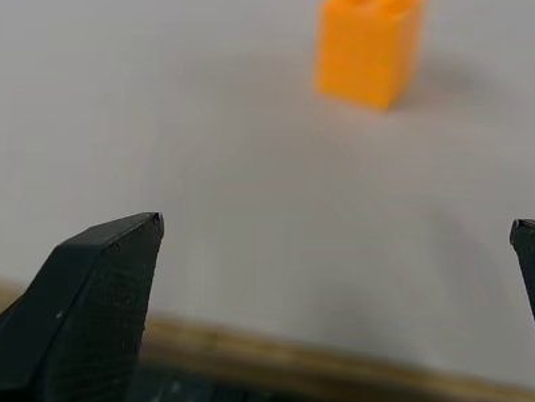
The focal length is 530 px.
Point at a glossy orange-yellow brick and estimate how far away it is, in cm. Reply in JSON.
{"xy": [370, 32], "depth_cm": 19.3}
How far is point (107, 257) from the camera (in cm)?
7.5
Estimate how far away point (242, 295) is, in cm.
15.1
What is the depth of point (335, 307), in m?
0.146
